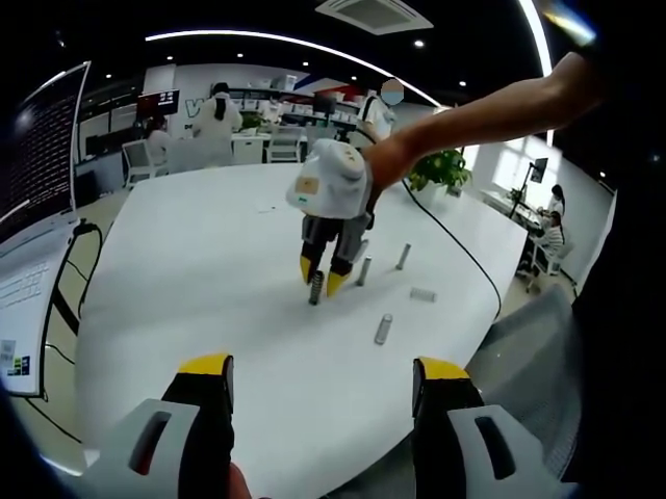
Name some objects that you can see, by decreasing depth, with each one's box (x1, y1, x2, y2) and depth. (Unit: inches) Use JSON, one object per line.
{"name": "computer monitor", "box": [313, 94, 337, 116], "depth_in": 135.8}
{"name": "green potted plant", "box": [240, 112, 264, 135], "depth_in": 115.6}
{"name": "white office chair", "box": [267, 126, 303, 163], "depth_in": 110.3}
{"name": "white office chair", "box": [306, 125, 337, 154], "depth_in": 87.5}
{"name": "green potted plant", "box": [408, 150, 471, 207], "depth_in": 30.2}

